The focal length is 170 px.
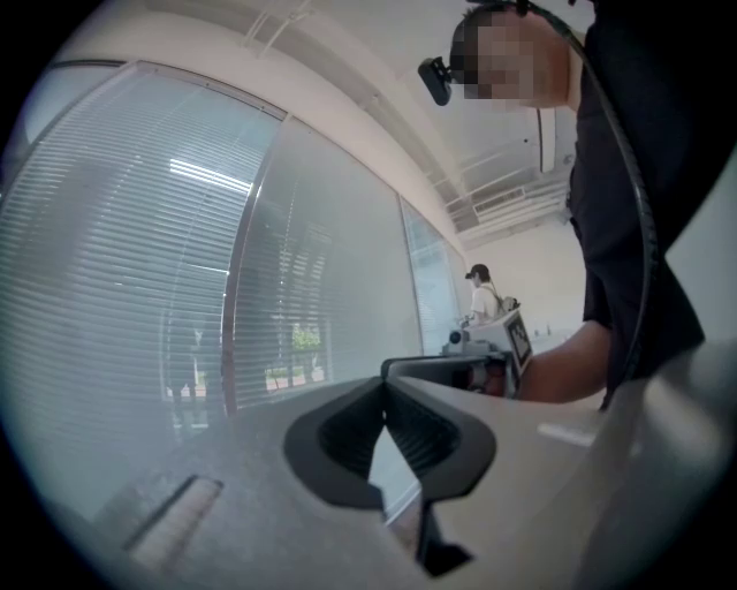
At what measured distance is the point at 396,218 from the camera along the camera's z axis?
3.748 ft

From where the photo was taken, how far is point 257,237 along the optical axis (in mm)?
473

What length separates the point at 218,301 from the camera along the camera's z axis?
0.371 m

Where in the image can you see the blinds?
(116, 288)

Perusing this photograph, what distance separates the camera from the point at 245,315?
16.18 inches

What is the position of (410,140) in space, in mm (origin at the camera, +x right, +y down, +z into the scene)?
(434, -1761, 1587)

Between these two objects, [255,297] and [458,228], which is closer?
[255,297]

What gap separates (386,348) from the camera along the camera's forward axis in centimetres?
78.6

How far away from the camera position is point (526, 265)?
207.6 centimetres

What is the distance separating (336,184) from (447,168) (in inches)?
75.66

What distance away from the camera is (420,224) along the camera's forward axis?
4.743ft

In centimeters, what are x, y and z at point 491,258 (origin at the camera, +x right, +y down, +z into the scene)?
(190.8, -56.3, 246.4)

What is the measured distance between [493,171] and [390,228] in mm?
2111

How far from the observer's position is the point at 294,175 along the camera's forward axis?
1.987 ft

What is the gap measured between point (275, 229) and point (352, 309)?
41.0 cm

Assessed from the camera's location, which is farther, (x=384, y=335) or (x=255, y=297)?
(x=384, y=335)

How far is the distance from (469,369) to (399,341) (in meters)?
0.730

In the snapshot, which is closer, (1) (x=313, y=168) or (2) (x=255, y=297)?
(2) (x=255, y=297)
